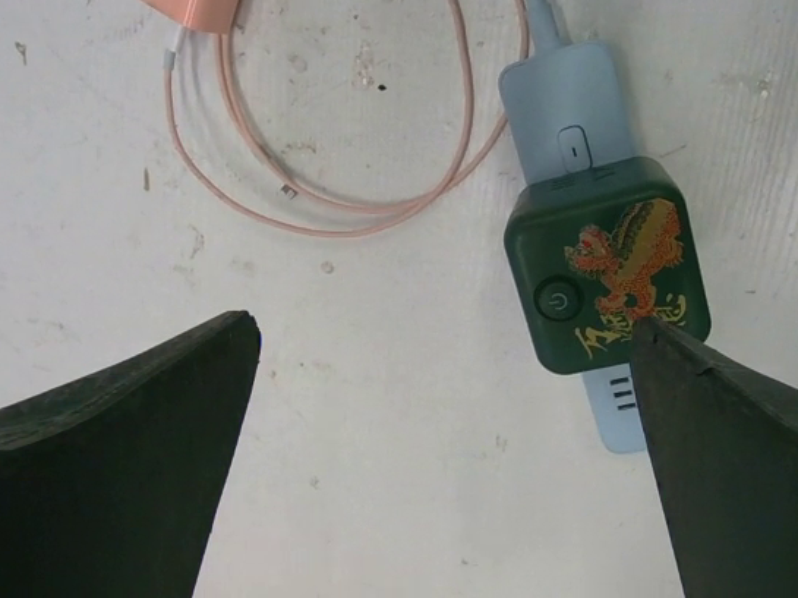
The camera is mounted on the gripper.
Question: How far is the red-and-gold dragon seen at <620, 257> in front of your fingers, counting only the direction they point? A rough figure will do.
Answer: About 4cm.

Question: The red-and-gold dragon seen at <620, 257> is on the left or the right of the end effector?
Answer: right

